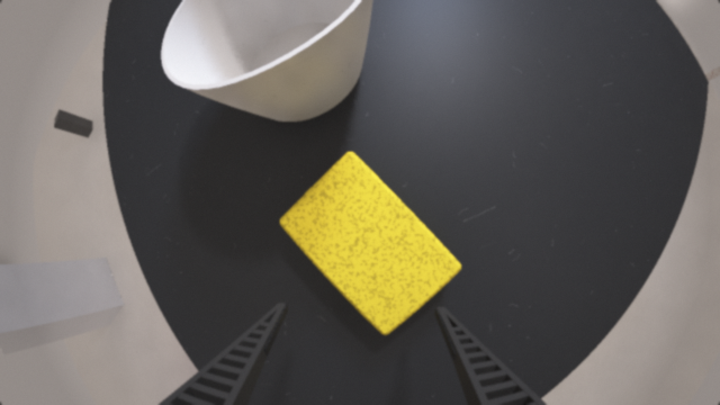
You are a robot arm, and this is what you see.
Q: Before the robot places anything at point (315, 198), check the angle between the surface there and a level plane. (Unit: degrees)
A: 0
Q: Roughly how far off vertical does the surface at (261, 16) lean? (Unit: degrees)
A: 12
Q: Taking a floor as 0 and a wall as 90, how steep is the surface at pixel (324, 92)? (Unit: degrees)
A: 79
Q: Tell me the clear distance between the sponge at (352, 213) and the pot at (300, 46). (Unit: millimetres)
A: 40
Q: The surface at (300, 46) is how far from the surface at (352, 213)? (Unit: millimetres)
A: 97
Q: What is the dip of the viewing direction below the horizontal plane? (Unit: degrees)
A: 82
